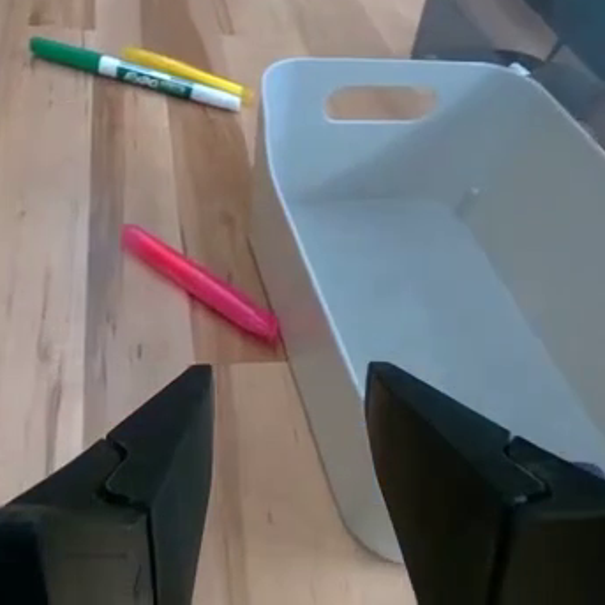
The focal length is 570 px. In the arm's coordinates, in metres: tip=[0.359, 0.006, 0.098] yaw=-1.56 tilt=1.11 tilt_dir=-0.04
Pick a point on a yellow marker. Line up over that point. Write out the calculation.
Yellow marker: at (179, 67)
Spot straight below the gripper: (236, 563)
Offset right in the picture ≈ -0.044 m
Offset up in the picture ≈ 0.282 m
Picture right, in the arm's axes = (cos(yaw), sin(yaw)) = (cos(-1.56), sin(-1.56)) = (0.011, -1.000)
Picture up, in the arm's axes = (-sin(yaw), cos(yaw)) = (1.000, 0.011)
Move = offset right × picture right + offset up × picture up = -0.044 × (0.011, -1.000) + 0.282 × (1.000, 0.011) = (0.282, 0.047) m
Target = tip + move = (0.359, 0.006) + (0.282, 0.047) = (0.641, 0.053) m
Length of the move = √(0.282² + 0.047²) = 0.286 m
Lined up before moving (within 0.02 m)? 0.286 ≥ 0.02, so no
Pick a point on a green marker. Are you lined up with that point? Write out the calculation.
Green marker: at (131, 71)
Spot straight below the gripper: (236, 563)
Offset right in the picture ≈ -0.072 m
Offset up in the picture ≈ 0.275 m
Picture right, in the arm's axes = (cos(yaw), sin(yaw)) = (cos(-1.56), sin(-1.56)) = (0.011, -1.000)
Picture up, in the arm's axes = (-sin(yaw), cos(yaw)) = (1.000, 0.011)
Move = offset right × picture right + offset up × picture up = -0.072 × (0.011, -1.000) + 0.275 × (1.000, 0.011) = (0.274, 0.075) m
Target = tip + move = (0.359, 0.006) + (0.274, 0.075) = (0.633, 0.081) m
Length of the move = √(0.274² + 0.075²) = 0.284 m
Lined up (within 0.02 m)? 0.284 ≥ 0.02, so no
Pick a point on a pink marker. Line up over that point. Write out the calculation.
Pink marker: at (194, 283)
Spot straight below the gripper: (236, 563)
Offset right in the picture ≈ -0.022 m
Offset up in the picture ≈ 0.113 m
Picture right, in the arm's axes = (cos(yaw), sin(yaw)) = (cos(-1.56), sin(-1.56)) = (0.011, -1.000)
Picture up, in the arm's axes = (-sin(yaw), cos(yaw)) = (1.000, 0.011)
Move = offset right × picture right + offset up × picture up = -0.022 × (0.011, -1.000) + 0.113 × (1.000, 0.011) = (0.113, 0.023) m
Target = tip + move = (0.359, 0.006) + (0.113, 0.023) = (0.472, 0.029) m
Length of the move = √(0.113² + 0.023²) = 0.115 m
Lined up before moving (within 0.02 m)? 0.115 ≥ 0.02, so no
